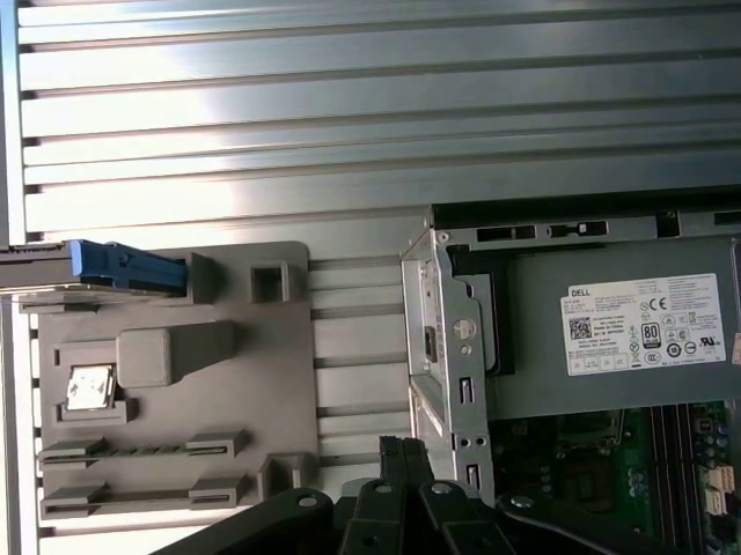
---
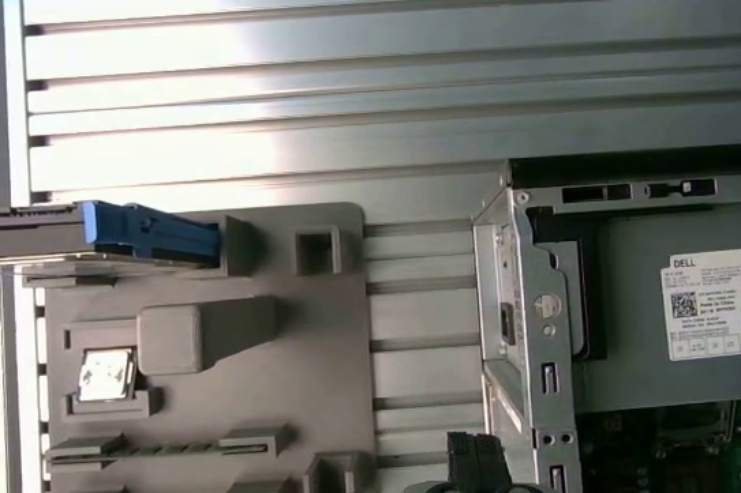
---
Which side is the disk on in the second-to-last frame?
left
